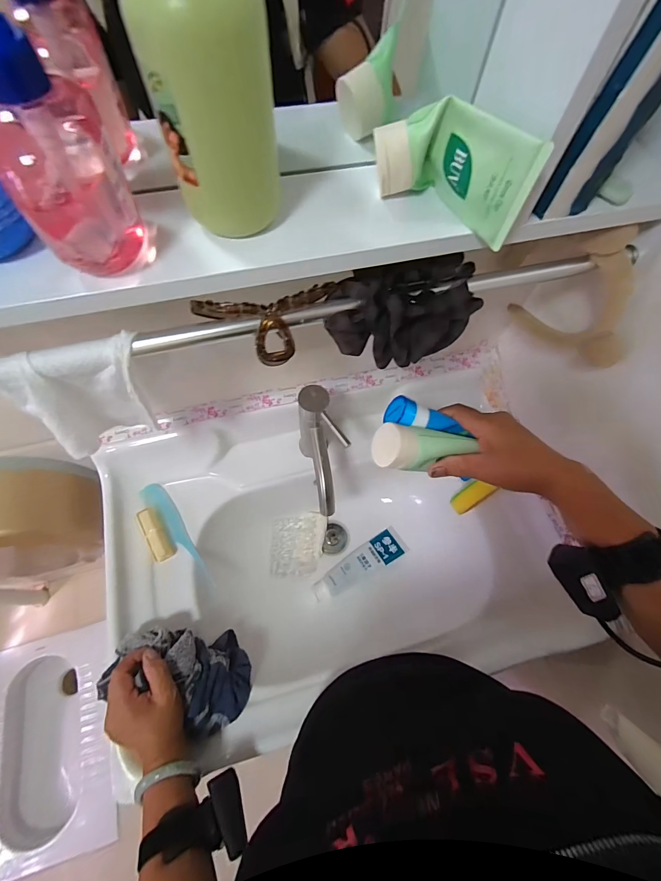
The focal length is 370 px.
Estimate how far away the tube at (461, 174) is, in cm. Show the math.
Edges: (375, 129), (525, 202)
True size ≈ 12.0 cm
Size in the image = √((525 - 375)² + (202 - 129)²) = 167 px
Depth = focal length · true size / size in the image = 370 · 12.0 / 167 = 26.6 cm
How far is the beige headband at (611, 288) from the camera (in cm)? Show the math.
Edges: (601, 232), (601, 368)
True size ≈ 15.4 cm
Size in the image = 368 - 232 = 136 px
Depth = focal length · true size / size in the image = 370 · 15.4 / 136 = 41.9 cm
